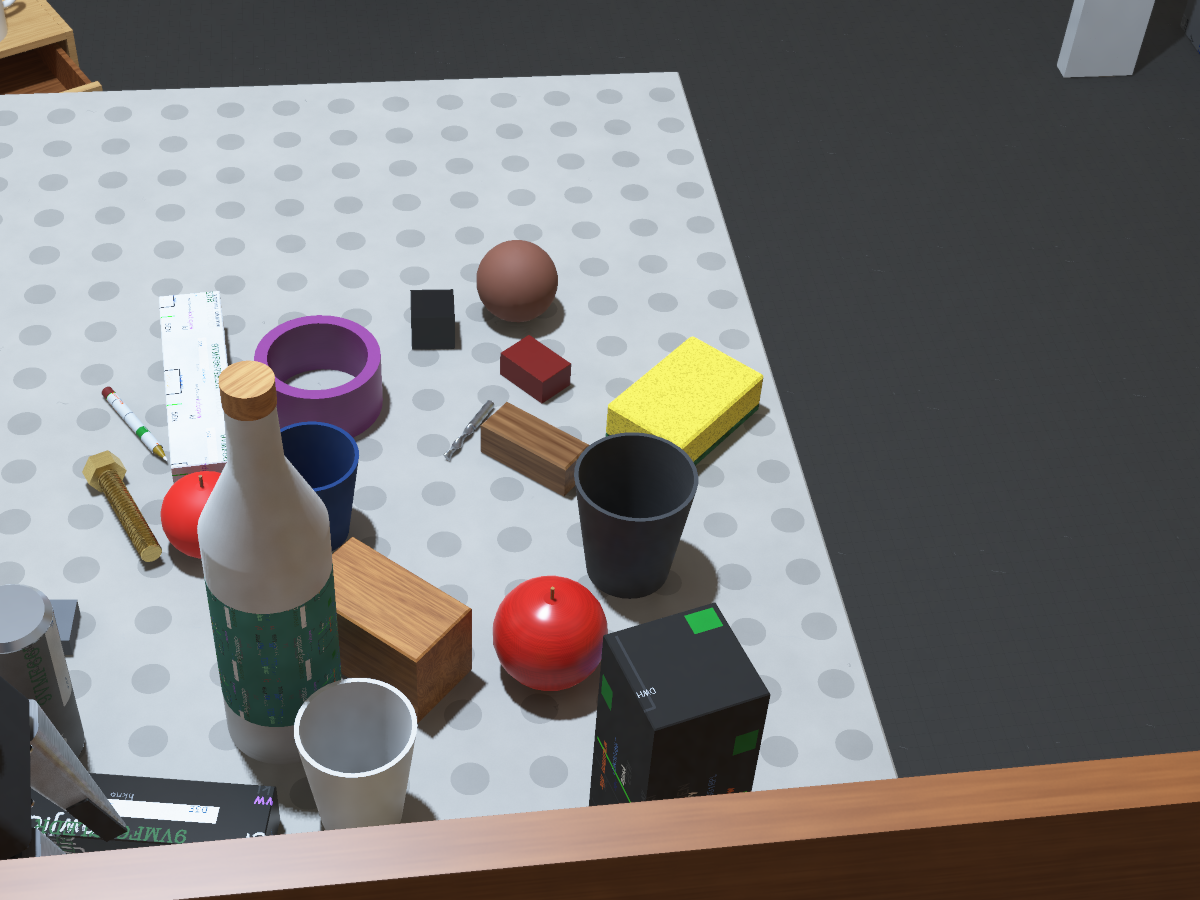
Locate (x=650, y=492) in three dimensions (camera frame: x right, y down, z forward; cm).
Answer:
(3.6, 3.0, 127.1)

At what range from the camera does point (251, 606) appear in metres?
1.037

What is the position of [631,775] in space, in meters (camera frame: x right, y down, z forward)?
(0.018, 0.185, 1.015)

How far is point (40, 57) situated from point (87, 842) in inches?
67.16

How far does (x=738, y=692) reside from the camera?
3.201 ft

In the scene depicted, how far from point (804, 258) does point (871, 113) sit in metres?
0.443

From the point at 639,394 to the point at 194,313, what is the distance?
1.163ft

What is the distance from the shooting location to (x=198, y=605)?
1.236 m

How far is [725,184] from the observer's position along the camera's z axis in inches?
116.77

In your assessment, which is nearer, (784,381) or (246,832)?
(246,832)

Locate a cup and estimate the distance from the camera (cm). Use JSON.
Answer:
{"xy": [633, 491], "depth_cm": 127.4}

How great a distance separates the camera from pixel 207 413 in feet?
4.316

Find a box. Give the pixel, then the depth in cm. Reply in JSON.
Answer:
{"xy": [194, 381], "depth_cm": 133.9}

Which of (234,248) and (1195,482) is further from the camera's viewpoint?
(1195,482)

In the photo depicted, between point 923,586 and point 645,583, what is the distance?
1.178 m

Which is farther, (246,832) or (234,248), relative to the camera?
(234,248)

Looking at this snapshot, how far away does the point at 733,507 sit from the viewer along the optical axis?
1.330 meters

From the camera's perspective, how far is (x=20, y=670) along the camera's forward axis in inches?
41.35

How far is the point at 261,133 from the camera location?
5.363ft
